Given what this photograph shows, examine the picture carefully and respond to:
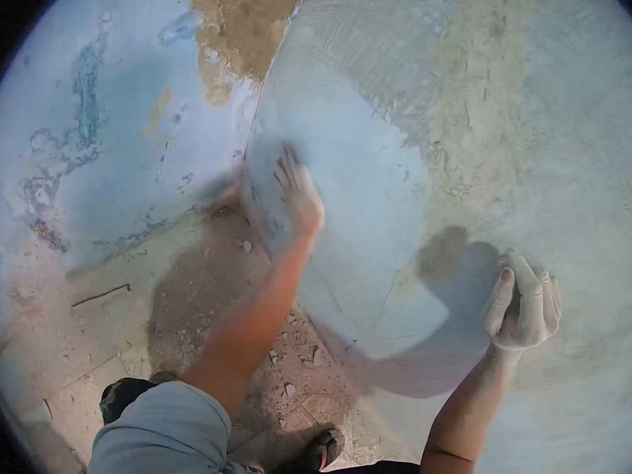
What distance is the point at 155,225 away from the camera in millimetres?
617

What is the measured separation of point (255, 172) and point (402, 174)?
0.414 m

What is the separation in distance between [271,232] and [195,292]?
29.3 centimetres

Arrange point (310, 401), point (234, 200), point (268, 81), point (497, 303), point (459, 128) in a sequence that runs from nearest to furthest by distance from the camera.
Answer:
point (497, 303), point (459, 128), point (268, 81), point (310, 401), point (234, 200)

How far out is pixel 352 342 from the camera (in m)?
0.556

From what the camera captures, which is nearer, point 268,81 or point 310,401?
point 268,81

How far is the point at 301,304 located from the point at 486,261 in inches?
21.81

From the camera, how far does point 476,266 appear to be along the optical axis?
9.80 inches

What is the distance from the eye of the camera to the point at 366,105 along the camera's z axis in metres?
0.281

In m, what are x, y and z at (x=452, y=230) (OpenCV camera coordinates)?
(0.166, -0.009, 0.263)

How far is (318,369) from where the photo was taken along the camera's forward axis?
2.187ft

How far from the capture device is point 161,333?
53.5cm

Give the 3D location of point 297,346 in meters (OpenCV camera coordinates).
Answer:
(-0.061, 0.328, 0.677)

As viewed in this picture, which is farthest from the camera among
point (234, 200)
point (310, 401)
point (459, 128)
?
point (234, 200)

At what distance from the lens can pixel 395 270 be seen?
0.361 metres

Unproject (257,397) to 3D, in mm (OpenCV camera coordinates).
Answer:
(-178, 455, 572)

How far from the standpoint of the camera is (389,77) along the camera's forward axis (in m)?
0.239

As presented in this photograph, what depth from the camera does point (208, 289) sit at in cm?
65.9

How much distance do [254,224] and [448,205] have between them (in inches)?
22.88

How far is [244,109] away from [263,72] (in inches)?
3.75

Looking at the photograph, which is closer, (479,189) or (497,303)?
(497,303)

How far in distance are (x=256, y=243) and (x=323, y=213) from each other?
384 mm
